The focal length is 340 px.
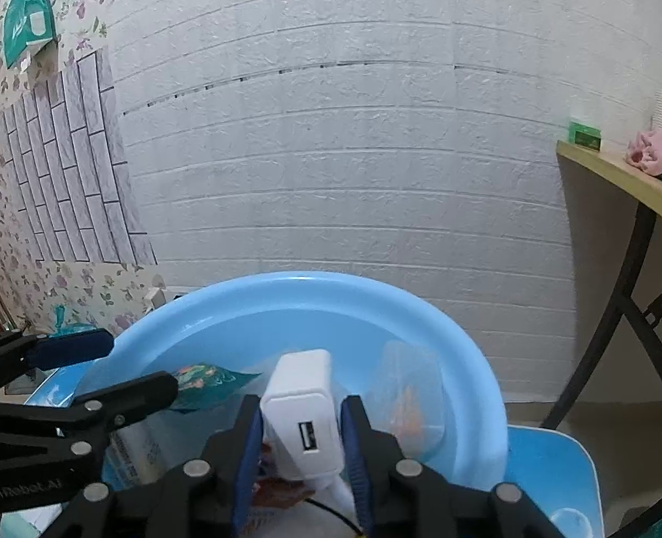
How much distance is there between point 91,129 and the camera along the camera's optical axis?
634 millimetres

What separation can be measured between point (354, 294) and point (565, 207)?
0.53m

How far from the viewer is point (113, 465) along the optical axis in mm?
135

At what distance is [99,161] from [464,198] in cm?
83.2

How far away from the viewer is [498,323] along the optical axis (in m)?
0.68

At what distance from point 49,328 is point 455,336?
5.402 feet

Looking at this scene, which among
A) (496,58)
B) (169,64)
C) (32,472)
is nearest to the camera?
(32,472)

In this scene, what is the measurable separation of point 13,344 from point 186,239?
25.78 inches

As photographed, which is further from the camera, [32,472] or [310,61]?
[310,61]

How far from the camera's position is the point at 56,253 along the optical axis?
871 mm

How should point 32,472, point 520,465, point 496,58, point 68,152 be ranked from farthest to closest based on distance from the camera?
point 68,152
point 496,58
point 520,465
point 32,472

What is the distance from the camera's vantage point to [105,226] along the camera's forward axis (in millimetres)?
773

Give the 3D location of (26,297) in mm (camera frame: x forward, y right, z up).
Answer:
(1058, -1362, -69)

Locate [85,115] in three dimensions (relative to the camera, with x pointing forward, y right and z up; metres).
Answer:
(0.615, -0.591, 0.414)

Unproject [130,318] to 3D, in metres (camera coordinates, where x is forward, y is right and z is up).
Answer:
(0.935, -0.637, -0.141)

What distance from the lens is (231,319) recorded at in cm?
26.6

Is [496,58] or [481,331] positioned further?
[481,331]

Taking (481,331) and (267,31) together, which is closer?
(267,31)

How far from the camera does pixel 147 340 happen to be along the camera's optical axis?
0.729ft

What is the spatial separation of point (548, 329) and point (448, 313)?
0.26 meters

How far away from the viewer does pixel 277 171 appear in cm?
62.8

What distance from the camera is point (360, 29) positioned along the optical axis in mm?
470

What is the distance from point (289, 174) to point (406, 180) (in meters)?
0.22
